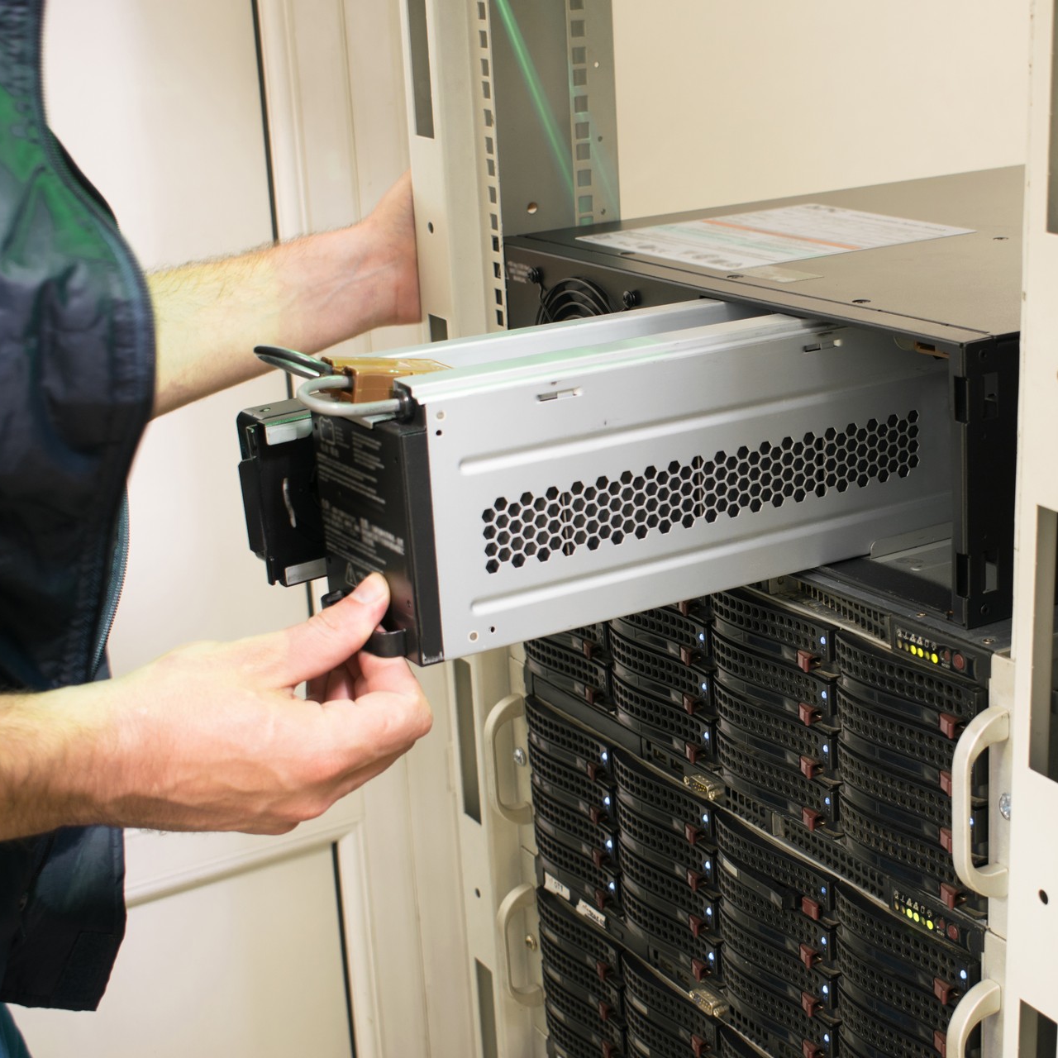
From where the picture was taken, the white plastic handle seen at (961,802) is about 1.0 metres away.
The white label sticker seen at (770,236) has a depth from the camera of 1.3 metres.
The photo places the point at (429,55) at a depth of 1.3 metres.
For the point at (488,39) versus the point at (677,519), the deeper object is the point at (488,39).
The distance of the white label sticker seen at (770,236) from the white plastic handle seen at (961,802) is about 0.4 metres.
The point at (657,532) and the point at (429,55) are 0.4 metres apart.
